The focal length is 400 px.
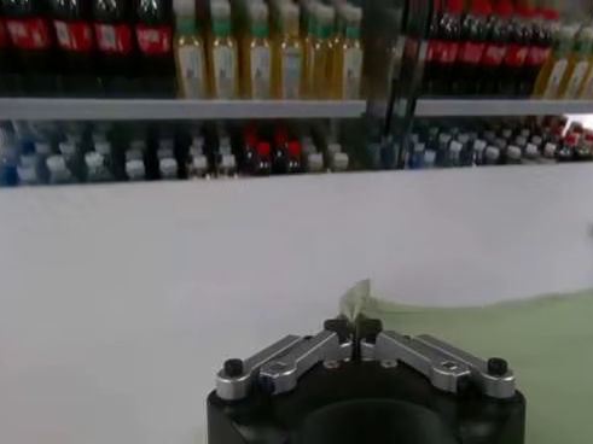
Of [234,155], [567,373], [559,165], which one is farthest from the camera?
[234,155]

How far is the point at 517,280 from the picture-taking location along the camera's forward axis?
31.7 centimetres

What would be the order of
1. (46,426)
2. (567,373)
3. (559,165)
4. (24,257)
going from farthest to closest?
(559,165)
(24,257)
(567,373)
(46,426)

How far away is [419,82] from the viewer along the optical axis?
2.838 feet

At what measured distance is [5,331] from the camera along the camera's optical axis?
0.842 feet

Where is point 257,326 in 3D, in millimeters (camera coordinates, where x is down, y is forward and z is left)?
(70, 267, 25)

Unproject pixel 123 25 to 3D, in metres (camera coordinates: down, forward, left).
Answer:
(-0.376, 0.793, 0.329)

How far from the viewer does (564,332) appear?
0.882 ft

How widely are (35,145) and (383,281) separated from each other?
3.238 feet

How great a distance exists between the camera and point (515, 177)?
48.2 cm

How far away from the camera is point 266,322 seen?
10.64 inches

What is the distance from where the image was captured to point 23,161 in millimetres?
935

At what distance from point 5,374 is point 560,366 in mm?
340

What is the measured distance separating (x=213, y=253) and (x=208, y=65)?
0.66m

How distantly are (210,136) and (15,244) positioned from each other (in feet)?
2.62

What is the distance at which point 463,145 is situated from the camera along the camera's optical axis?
1.14 m

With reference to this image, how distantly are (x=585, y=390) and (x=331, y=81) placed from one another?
32.89 inches

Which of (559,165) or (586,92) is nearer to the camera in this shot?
(559,165)

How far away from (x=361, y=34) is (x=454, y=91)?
300 millimetres

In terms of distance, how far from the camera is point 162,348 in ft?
0.82

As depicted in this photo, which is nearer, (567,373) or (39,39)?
(567,373)

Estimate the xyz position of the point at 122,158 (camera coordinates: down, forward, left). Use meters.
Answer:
(-0.153, 0.998, 0.418)
